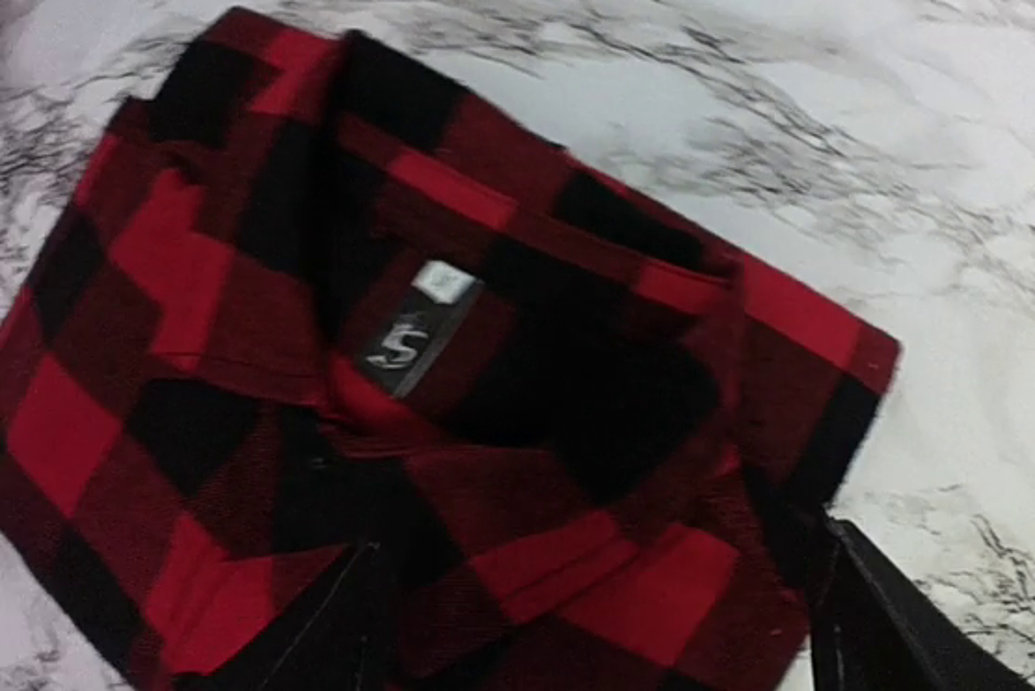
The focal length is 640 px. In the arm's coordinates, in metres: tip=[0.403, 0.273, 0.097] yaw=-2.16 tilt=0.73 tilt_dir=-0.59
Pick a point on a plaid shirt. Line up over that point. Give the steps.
Plaid shirt: at (555, 518)
Spot straight below the gripper: (584, 532)
Error right in the image ≈ -0.006 m
Error up in the image ≈ 0.004 m
Image right, in the arm's axes = (cos(yaw), sin(yaw)) = (cos(-2.16), sin(-2.16)) = (-0.556, -0.831)
Image up, in the arm's axes = (-sin(yaw), cos(yaw)) = (0.831, -0.556)
Move = error right × image right + error up × image up = -0.006 × (-0.556, -0.831) + 0.004 × (0.831, -0.556) = (0.007, 0.003) m
Goal = tip + move = (0.403, 0.273) + (0.007, 0.003) = (0.410, 0.276) m
Length of the move = √(0.007² + 0.003²) = 0.008 m
Lined up already (within 0.02 m)? 0.008 < 0.02, so yes
